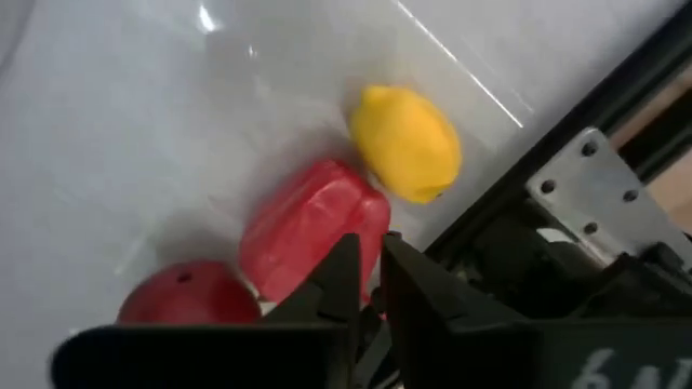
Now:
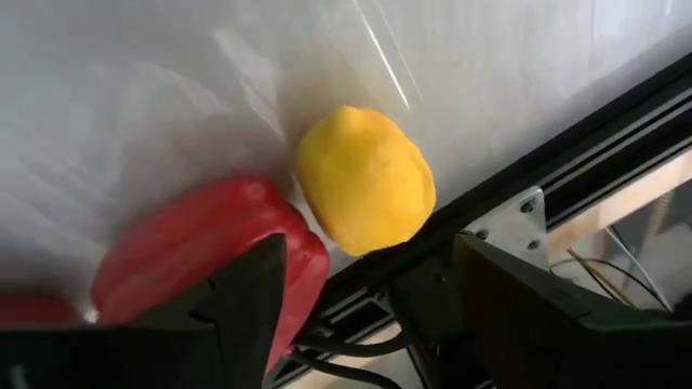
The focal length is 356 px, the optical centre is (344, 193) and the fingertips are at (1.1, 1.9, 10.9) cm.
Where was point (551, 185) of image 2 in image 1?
[614, 126]
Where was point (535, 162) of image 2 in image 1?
[585, 107]
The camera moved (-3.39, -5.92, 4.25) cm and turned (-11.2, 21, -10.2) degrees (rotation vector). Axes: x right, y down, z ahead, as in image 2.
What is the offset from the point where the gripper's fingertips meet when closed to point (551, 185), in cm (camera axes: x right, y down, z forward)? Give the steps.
Match in image 1: (614, 126)
Lens distortion: small
With the camera's turn undone = (614, 126) rotated by (11.2, -21, 10.2) degrees = (466, 102)
Disparity in x = 466 - 551 = -85 px
Pixels from centre = 466 - 344 = 122 px
Depth = (focal length · move right - pixels from centre · move ahead) / disparity = (356 · (-3.39) - 122 · 4.25) / (-85) = (-1206.84 - 518.5) / (-85) = -1725.34 / (-85) = 20.3 cm
Right of the camera = (x - centre x) · depth / focal length = (551 - 344) · 20.3 / 356 = 11.8 cm
Down from the camera = (y - centre y) · depth / focal length = (185 - 193) · 20.3 / 356 = -0.5 cm
Offset = (right, down, depth) - fingertips = (11.8, -0.5, 20.3) - (1.1, 1.9, 10.9) = (10.7, -2.4, 9.4) cm
Would the fingertips close on that exact spot? no
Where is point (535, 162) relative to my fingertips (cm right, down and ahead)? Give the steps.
Match in image 1: (585, 107)
Lens distortion: small
With the camera's turn undone = (585, 107) rotated by (11.2, -21, 10.2) degrees = (450, 79)
Disparity in x = 450 - 535 = -85 px
Pixels from centre = 450 - 344 = 106 px
Depth = (focal length · move right - pixels from centre · move ahead) / disparity = (356 · (-3.39) - 106 · 4.25) / (-85) = (-1206.84 - 450.5) / (-85) = -1657.34 / (-85) = 19.5 cm
Right of the camera = (x - centre x) · depth / focal length = (535 - 344) · 19.5 / 356 = 10.5 cm
Down from the camera = (y - centre y) · depth / focal length = (162 - 193) · 19.5 / 356 = -1.7 cm
Offset = (right, down, depth) - fingertips = (10.5, -1.7, 19.5) - (1.1, 1.9, 10.9) = (9.4, -3.6, 8.6) cm
Would the fingertips close on that exact spot? no
